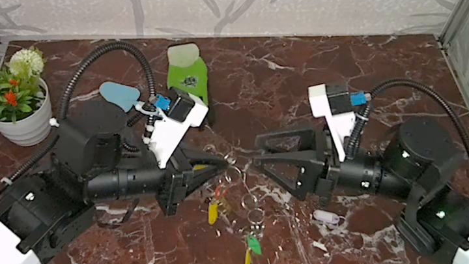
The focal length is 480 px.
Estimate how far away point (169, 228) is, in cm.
91.4
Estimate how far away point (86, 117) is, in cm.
52.0
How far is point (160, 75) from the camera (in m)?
1.155
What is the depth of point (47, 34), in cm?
126.2
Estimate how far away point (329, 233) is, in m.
0.908
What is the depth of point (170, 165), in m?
0.573
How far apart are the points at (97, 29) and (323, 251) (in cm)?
76.9
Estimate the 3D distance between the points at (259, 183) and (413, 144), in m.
0.483
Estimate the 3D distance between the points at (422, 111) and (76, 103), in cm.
79.1
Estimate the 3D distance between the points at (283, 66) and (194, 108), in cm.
64.9
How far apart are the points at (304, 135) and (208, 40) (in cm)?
64.6
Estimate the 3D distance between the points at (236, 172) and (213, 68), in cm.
54.8
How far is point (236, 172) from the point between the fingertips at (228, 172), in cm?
1.4
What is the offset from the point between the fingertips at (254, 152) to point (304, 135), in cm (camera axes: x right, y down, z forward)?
6.6, -2.2, 0.5
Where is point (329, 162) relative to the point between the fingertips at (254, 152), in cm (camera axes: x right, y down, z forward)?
8.7, 0.6, -4.2
